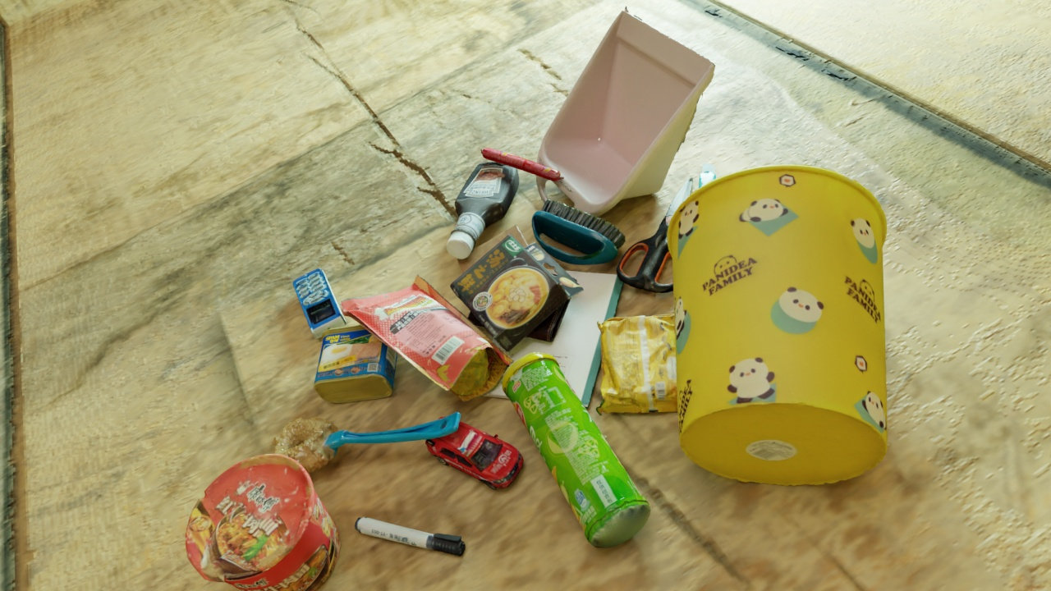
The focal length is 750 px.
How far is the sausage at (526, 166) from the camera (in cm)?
112.8
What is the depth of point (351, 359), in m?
0.942
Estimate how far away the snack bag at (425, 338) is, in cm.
93.5
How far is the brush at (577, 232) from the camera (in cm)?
103.4
